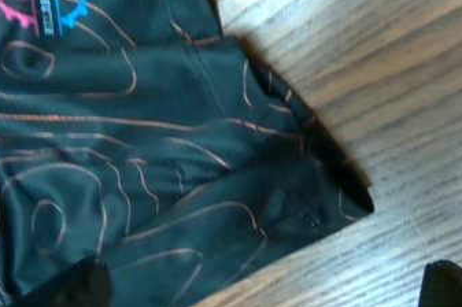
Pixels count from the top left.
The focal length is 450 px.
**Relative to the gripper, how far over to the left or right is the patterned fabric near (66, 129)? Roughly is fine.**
left 85 millimetres

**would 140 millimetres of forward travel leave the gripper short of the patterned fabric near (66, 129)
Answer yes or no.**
no

